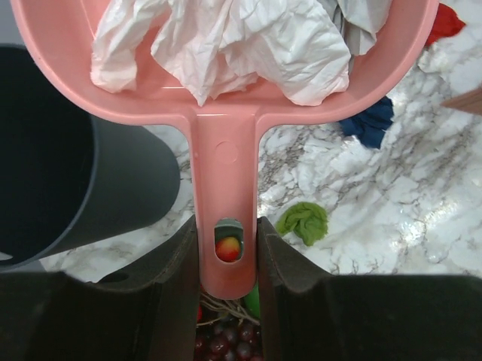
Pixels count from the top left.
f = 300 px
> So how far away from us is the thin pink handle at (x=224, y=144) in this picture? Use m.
Close to 0.114 meters.
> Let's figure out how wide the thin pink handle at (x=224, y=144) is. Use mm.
Roughly 25 millimeters.
